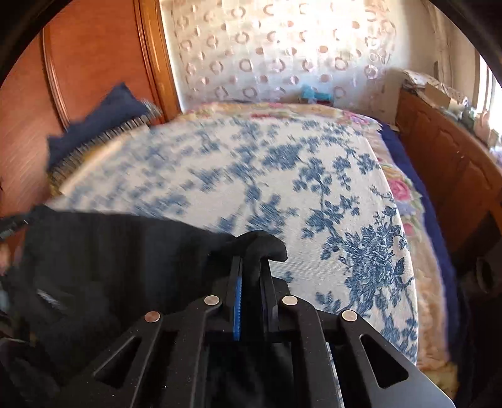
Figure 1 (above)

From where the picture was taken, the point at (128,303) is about 12 centimetres away.
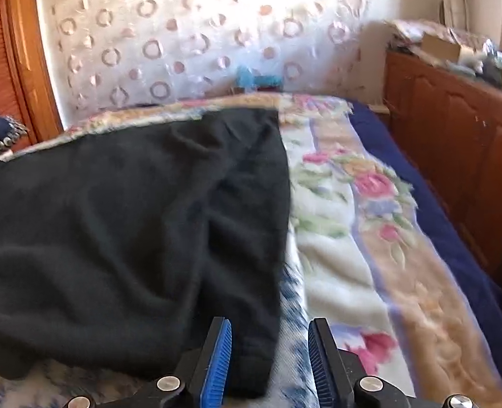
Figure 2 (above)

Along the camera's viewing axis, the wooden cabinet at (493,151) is 91 centimetres out.
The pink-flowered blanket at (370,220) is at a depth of 64 centimetres.
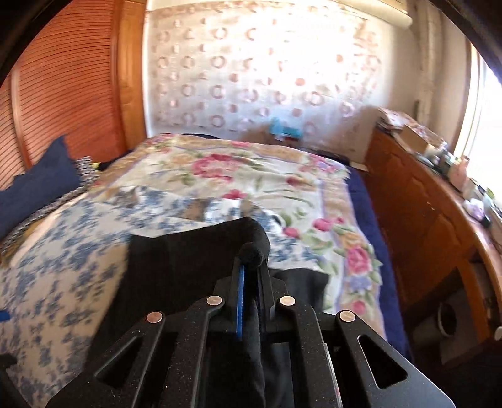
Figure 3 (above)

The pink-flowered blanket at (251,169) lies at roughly 102 centimetres from the camera.
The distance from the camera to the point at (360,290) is 53 centimetres.
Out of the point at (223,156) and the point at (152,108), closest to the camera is the point at (223,156).
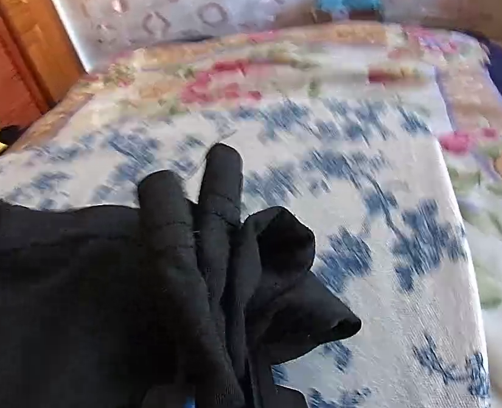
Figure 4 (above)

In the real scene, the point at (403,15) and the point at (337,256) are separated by 173 centimetres, point to point.
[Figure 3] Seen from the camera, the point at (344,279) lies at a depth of 56 centimetres.
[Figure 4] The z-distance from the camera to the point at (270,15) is 175 centimetres.
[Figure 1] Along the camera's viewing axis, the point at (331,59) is 127 centimetres out.
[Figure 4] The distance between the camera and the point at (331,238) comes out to 28 centimetres.
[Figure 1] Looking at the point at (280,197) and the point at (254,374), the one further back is the point at (280,197).
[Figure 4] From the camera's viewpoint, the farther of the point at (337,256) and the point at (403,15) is the point at (403,15).
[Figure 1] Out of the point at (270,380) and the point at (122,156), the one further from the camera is the point at (122,156).
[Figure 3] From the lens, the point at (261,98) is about 158 centimetres away.
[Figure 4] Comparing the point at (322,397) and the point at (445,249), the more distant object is the point at (445,249).
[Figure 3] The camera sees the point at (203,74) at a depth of 148 centimetres.
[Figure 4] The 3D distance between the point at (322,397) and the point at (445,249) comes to 15 centimetres.
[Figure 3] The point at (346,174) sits 112 centimetres from the camera.
